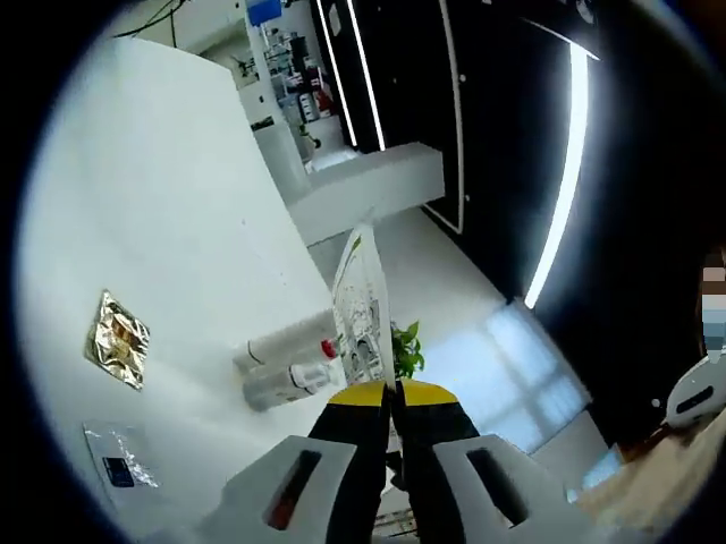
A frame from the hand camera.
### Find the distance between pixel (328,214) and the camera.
Looks like 2.829 metres.

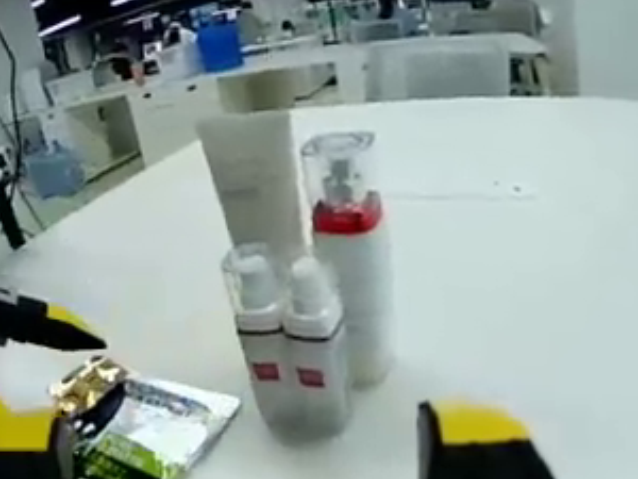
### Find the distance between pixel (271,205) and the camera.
Looks like 0.262 metres.

